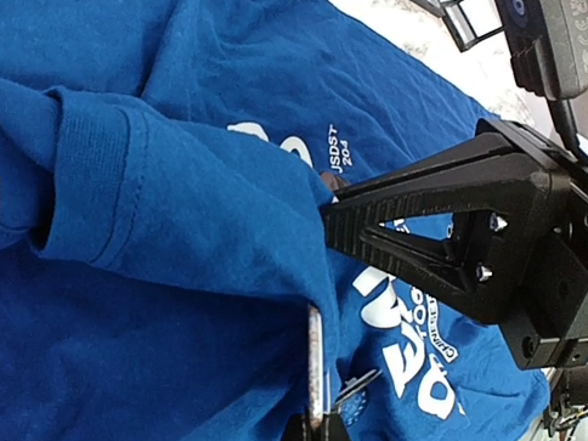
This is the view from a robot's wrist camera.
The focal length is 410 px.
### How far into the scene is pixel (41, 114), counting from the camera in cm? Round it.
8 cm

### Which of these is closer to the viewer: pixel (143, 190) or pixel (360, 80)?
pixel (143, 190)

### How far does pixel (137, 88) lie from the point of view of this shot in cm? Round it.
17 cm

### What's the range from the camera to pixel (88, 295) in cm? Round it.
12 cm

